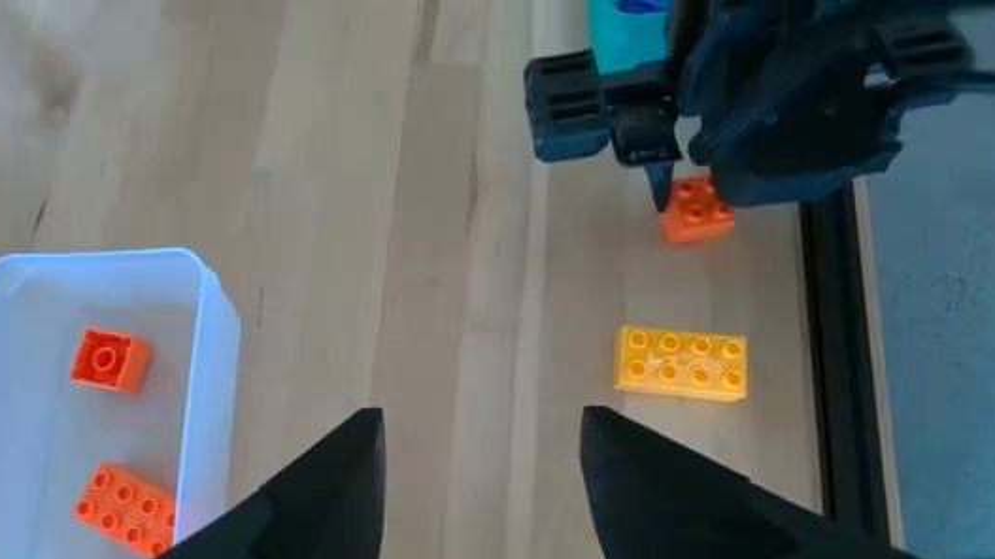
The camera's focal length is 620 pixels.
Query: Wiping the photo from its right edge toward its left edge, which gets reached sooner, the orange brick located at (699, 218) or the orange block located at (127, 508)? Return JSON.
Result: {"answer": "the orange brick"}
Query: Project the centers of the orange block located at (127, 508) and the orange brick located at (699, 218) onto the image's horizontal axis. Which end of the resulting interval, left or right, comes from the orange block located at (127, 508)? Return JSON.
Result: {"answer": "left"}
